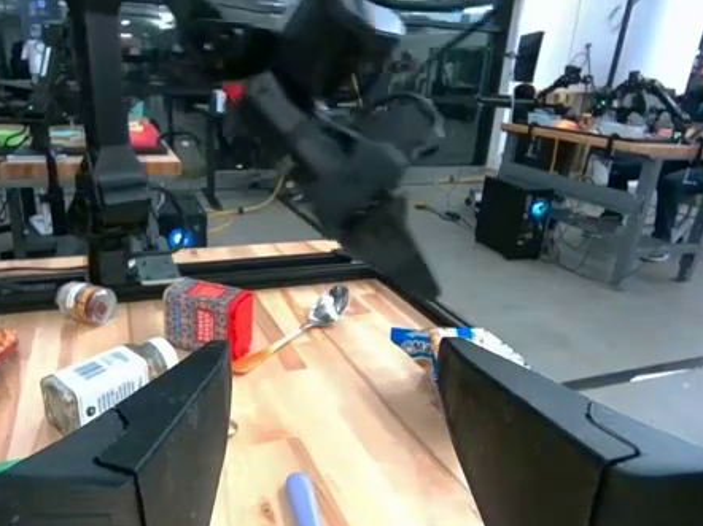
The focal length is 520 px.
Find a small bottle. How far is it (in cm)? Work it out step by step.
Location: (93, 385)
Opposite edges: (46, 410), (169, 343)
Apparent span = sqrt((169 - 46)^2 + (410 - 343)^2) = 140 px
True span: about 11.2 cm
Depth = focal length * true span / apparent span = 520 * 11.2 / 140 = 41.6 cm
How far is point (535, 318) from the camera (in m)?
2.667
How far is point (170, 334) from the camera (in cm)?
54.3
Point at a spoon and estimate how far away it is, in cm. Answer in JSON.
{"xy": [333, 301], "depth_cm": 61.4}
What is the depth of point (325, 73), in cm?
34.6
